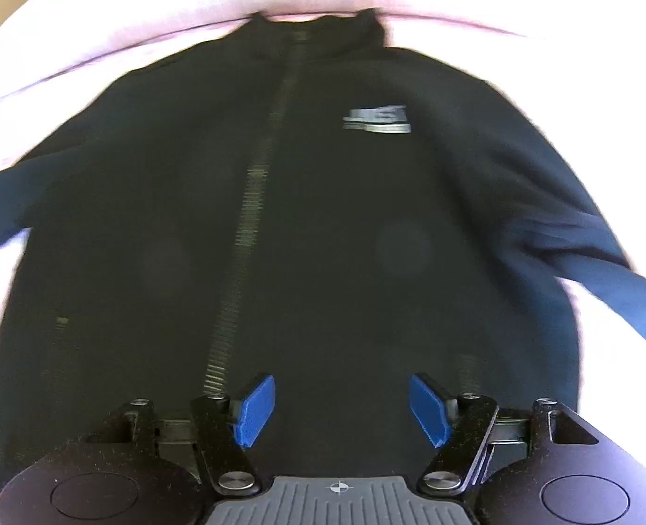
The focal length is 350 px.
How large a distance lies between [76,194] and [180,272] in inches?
6.09

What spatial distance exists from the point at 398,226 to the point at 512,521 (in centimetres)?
21.4

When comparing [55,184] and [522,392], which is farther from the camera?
[55,184]

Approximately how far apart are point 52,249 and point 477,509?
0.335m

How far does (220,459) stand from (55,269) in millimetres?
270

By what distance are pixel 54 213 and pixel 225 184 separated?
6.99 inches

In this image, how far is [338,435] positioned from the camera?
0.592 feet

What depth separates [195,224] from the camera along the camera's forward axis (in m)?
0.246

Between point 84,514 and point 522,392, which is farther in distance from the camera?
point 522,392

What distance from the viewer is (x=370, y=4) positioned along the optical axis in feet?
1.252

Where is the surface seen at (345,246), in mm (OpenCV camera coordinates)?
(15, -11, 234)

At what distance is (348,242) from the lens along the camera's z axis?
23.5 cm

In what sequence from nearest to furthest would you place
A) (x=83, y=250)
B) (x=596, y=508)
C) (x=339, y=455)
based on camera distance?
(x=596, y=508) < (x=339, y=455) < (x=83, y=250)

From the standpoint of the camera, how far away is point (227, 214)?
0.249 m

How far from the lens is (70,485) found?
4.2 cm

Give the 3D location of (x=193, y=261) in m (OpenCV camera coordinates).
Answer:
(-0.090, -0.002, 0.234)

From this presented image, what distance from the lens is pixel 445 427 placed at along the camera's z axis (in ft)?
0.275

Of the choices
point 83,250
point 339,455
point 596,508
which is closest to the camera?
point 596,508

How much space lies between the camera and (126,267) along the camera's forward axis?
0.233 meters

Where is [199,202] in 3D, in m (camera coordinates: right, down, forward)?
(-0.094, -0.047, 0.255)

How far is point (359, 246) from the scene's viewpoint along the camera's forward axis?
234mm

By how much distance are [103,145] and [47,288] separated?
6.06 inches

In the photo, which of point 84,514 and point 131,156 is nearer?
point 84,514
